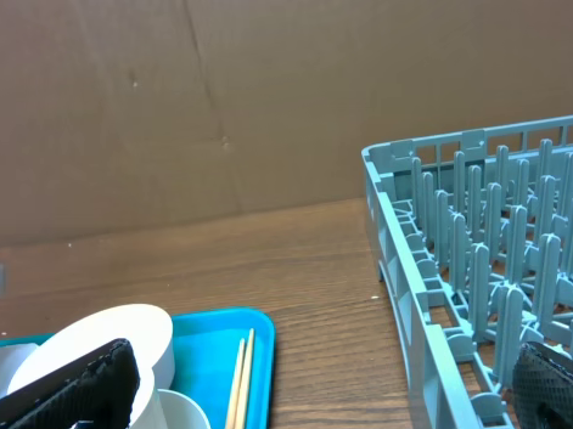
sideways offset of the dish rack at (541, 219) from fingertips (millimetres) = 206 to the right
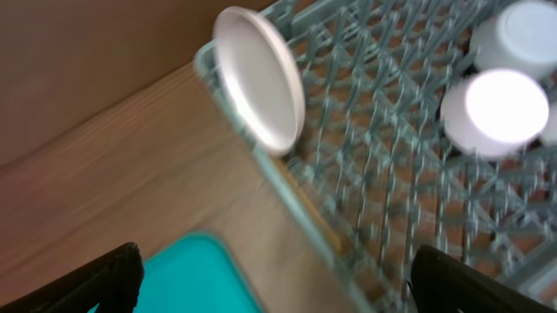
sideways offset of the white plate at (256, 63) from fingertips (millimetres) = 27 to the left
